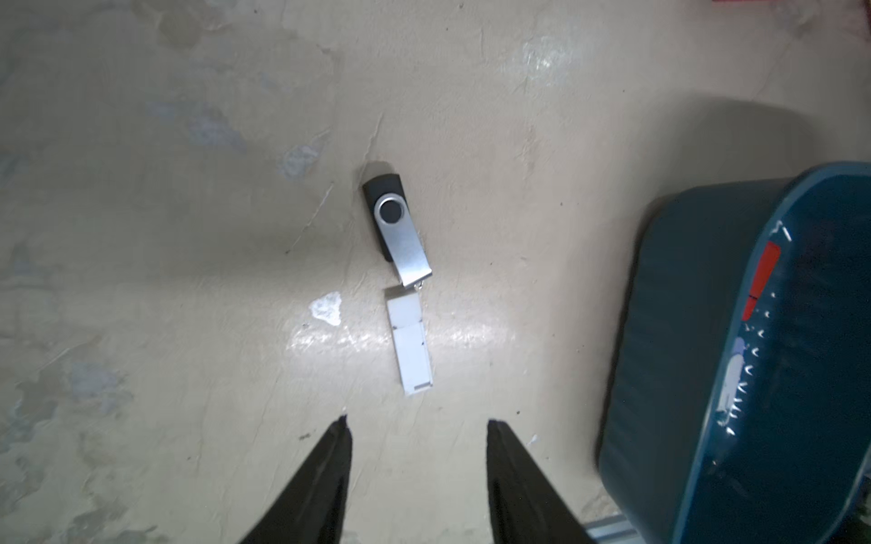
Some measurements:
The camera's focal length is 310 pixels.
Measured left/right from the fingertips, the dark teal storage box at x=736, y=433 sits 26.7 cm to the right.
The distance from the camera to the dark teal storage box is 26.2 cm.
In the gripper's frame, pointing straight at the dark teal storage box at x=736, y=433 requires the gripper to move down.
